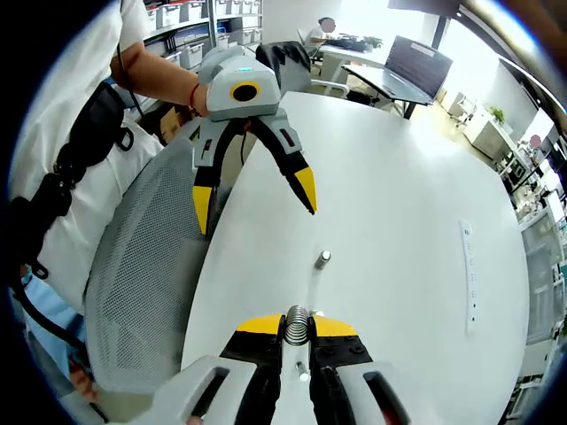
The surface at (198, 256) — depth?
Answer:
32.2cm
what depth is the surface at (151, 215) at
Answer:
24.4cm
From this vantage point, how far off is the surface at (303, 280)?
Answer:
29.1cm
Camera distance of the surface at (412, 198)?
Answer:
37.4cm
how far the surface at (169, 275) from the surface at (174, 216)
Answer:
10.4cm
